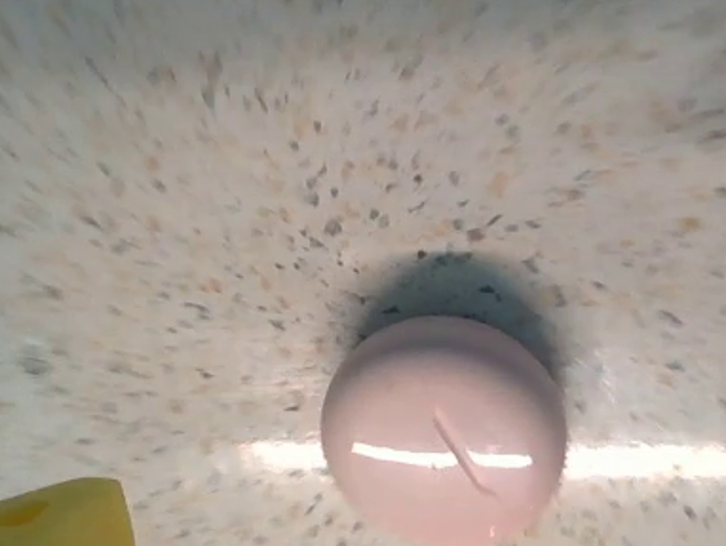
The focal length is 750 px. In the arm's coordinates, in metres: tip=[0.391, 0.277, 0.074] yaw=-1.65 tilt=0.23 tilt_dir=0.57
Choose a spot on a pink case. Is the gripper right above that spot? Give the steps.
Pink case: at (443, 429)
Going straight down, the gripper lands at: (469, 356)
Offset right in the picture: about -0.005 m
Offset up in the picture: about -0.013 m
Picture right, in the arm's axes = (cos(yaw), sin(yaw)) = (cos(-1.65), sin(-1.65)) = (-0.079, -0.997)
Picture up, in the arm's axes = (-sin(yaw), cos(yaw)) = (0.997, -0.079)
Move = offset right * picture right + offset up * picture up = -0.005 * (-0.079, -0.997) + (-0.013) * (0.997, -0.079) = (-0.013, 0.006) m
Goal = tip + move = (0.391, 0.277) + (-0.013, 0.006) = (0.378, 0.283) m
Length of the move = sqrt((-0.013)^2 + 0.006^2) = 0.014 m
Lined up (within 0.02 m)? 0.014 < 0.02, so yes
